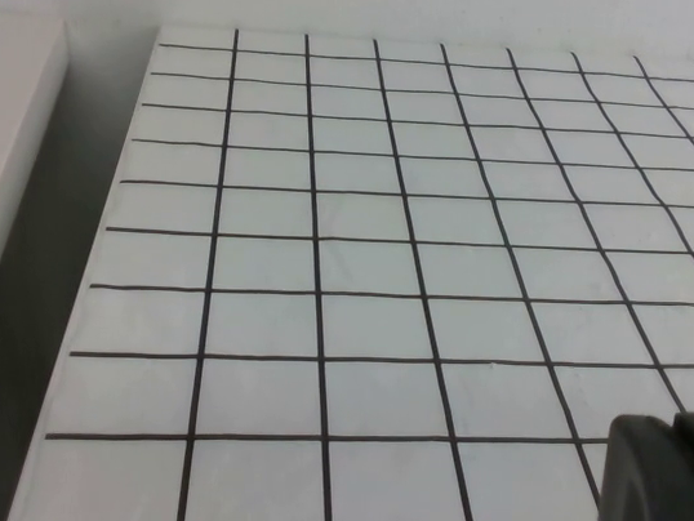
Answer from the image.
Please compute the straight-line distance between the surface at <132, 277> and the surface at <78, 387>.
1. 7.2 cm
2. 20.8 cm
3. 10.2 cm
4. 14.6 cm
1. 7.2 cm
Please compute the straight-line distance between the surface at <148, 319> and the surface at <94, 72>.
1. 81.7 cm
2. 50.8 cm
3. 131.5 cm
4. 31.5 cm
4. 31.5 cm
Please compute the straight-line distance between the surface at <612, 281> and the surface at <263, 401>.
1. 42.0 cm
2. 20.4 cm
2. 20.4 cm
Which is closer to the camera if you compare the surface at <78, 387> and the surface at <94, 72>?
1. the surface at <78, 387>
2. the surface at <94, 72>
1. the surface at <78, 387>
